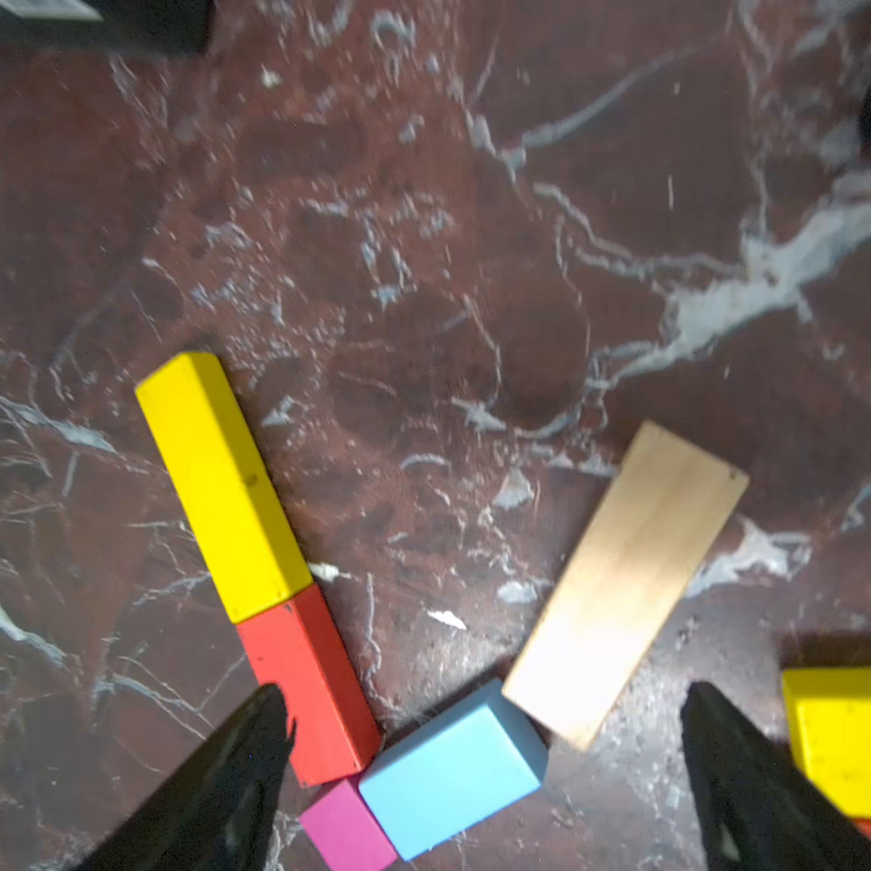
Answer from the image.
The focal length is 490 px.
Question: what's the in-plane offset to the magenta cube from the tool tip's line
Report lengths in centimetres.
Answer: left 4.9 cm, down 10.7 cm

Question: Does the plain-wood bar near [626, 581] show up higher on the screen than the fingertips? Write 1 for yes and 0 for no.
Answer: 1

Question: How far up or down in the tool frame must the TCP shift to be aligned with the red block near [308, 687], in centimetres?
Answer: down 6.5 cm

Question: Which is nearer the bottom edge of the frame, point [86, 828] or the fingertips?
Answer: point [86, 828]

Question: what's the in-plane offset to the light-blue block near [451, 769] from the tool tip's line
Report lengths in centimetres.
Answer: left 1.0 cm, down 7.5 cm

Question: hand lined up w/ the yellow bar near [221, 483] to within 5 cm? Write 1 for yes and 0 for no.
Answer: 0

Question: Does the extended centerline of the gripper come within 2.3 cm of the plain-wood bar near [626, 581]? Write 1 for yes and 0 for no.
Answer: 0

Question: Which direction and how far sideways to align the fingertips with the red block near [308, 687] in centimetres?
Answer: left 6.2 cm

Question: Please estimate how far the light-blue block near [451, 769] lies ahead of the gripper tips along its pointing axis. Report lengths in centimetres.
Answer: 3.3 cm

